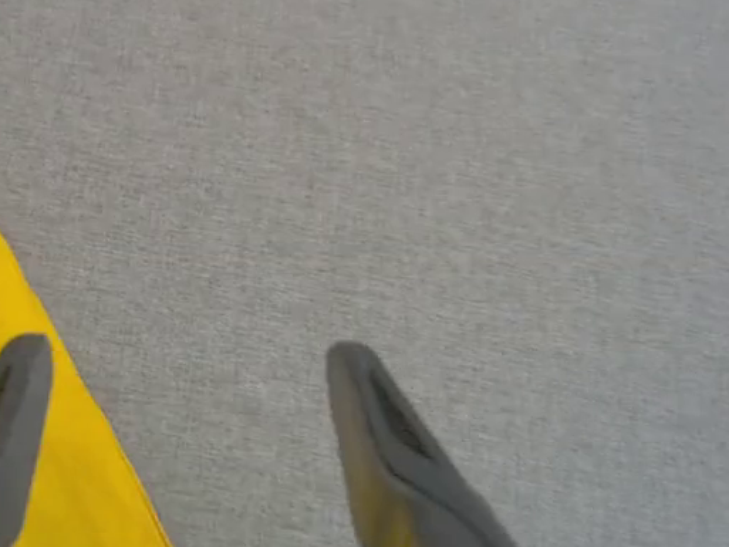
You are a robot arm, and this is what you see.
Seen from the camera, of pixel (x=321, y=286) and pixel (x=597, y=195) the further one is pixel (x=597, y=195).
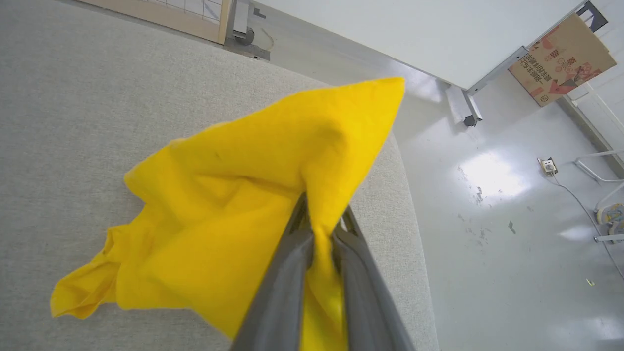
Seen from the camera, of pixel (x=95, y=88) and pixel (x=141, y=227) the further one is pixel (x=95, y=88).
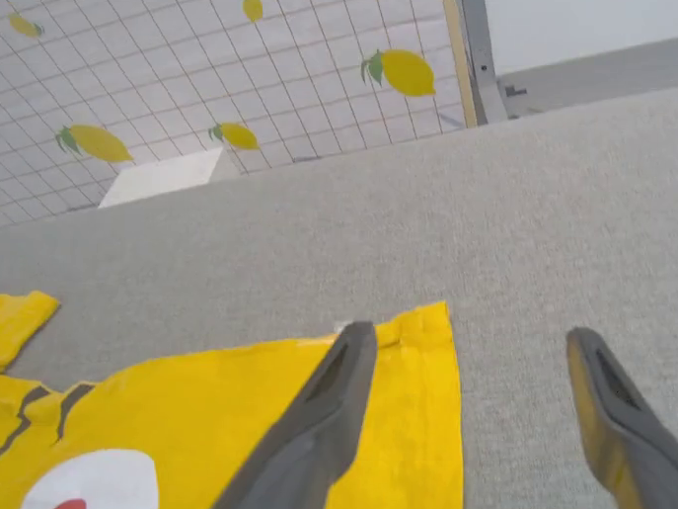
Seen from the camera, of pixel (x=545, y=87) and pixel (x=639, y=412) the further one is pixel (x=545, y=87).
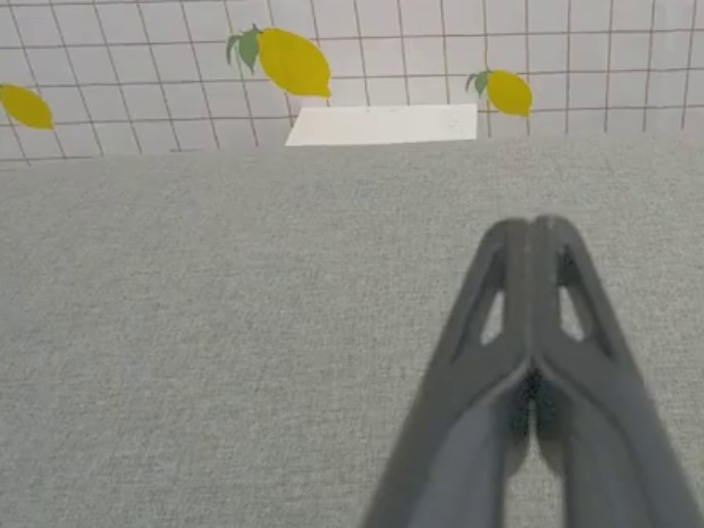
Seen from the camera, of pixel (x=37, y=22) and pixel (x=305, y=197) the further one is pixel (x=37, y=22).
